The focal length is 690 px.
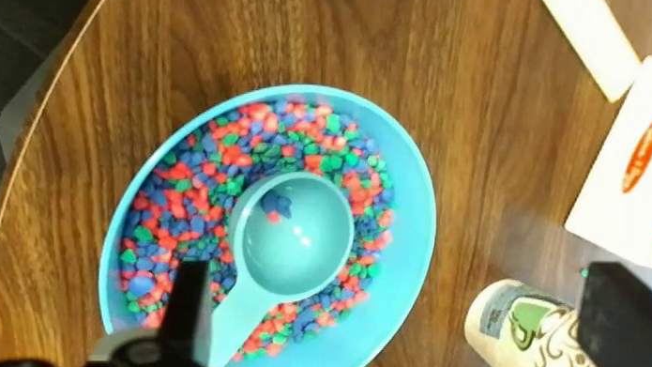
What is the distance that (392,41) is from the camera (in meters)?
0.394

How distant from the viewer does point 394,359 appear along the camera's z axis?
1.593ft

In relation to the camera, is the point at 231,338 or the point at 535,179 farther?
the point at 535,179

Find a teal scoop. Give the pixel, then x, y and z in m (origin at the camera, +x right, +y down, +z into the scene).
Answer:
(297, 248), at (-0.014, 0.033, 0.345)

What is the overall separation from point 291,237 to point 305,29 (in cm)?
10.9

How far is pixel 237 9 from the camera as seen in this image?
0.342 metres

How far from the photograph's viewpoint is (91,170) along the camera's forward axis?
0.331 m

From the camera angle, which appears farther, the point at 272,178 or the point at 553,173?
the point at 553,173

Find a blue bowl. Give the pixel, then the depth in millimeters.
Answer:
[408,239], 378 millimeters

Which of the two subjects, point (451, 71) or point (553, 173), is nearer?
point (451, 71)

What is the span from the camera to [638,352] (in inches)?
5.51

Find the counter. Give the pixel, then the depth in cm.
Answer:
(260, 13), 34.8 cm

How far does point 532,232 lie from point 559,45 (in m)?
0.133

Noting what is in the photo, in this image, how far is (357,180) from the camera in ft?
1.175

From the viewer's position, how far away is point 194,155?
0.311 m

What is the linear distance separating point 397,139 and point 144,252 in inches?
5.28

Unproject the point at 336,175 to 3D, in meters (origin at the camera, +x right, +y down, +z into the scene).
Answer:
(0.005, -0.004, 0.352)

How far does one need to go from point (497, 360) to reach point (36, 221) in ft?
1.028

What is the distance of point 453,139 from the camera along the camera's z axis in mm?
442

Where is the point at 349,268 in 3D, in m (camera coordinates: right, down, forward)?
(0.013, 0.048, 0.382)
